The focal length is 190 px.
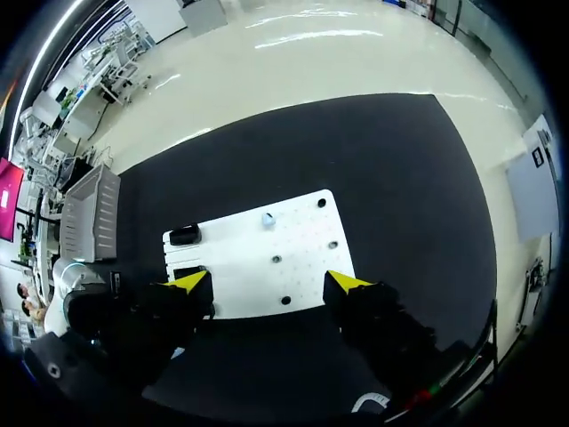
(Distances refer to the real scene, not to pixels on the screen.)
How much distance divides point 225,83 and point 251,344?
1.942 metres

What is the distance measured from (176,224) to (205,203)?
0.232ft

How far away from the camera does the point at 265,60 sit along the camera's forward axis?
4.896 feet

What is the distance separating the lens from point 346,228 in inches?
10.01

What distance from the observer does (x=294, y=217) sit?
0.266 metres

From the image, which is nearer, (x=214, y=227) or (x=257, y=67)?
(x=214, y=227)

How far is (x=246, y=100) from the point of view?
4.420 feet

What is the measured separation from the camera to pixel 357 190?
10.43 inches

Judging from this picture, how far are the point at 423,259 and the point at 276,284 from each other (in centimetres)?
23.4

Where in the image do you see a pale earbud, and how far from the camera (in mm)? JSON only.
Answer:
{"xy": [268, 218], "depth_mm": 250}

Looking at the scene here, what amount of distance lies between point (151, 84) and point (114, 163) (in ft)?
4.450

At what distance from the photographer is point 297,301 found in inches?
9.30

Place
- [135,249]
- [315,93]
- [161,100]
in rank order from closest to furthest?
1. [135,249]
2. [315,93]
3. [161,100]

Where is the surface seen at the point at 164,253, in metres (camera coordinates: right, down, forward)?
(-0.201, 0.083, 0.296)

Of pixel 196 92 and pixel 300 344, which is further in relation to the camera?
pixel 196 92

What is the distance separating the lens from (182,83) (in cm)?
166.5

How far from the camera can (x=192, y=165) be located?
332mm

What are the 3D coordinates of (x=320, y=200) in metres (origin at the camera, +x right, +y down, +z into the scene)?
(0.065, -0.010, 0.258)
